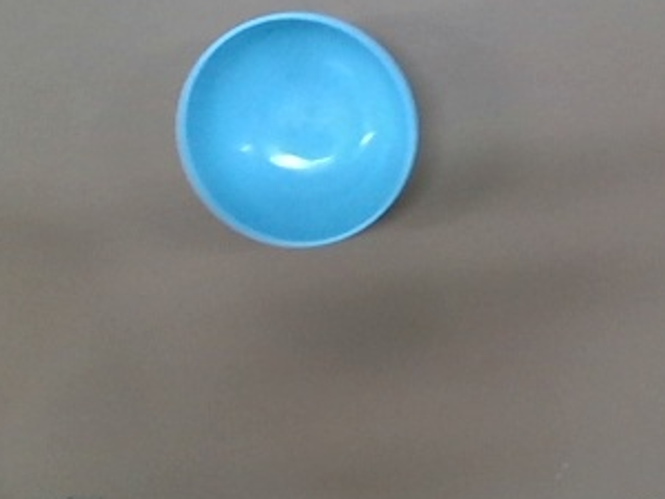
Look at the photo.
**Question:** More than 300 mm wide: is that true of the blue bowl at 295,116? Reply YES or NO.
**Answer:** NO

